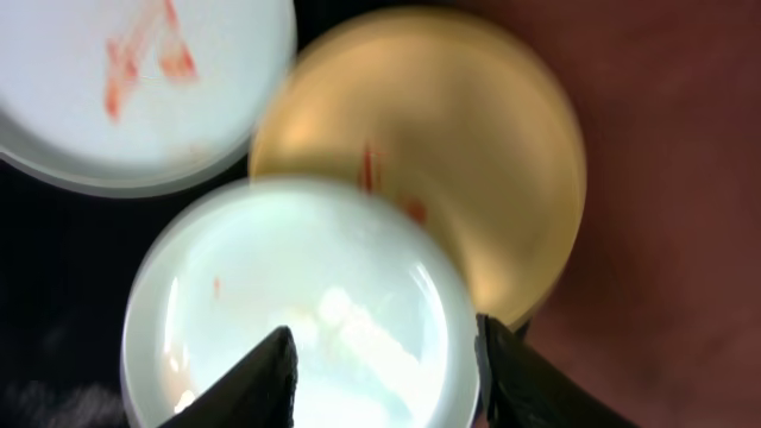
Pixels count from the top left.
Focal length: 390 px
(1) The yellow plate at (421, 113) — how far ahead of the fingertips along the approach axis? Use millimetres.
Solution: Roughly 168 millimetres.
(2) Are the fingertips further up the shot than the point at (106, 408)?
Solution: Yes.
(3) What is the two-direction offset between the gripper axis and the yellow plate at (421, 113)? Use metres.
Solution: Go 0.026 metres to the right and 0.028 metres up.
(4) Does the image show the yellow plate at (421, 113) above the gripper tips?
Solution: Yes.
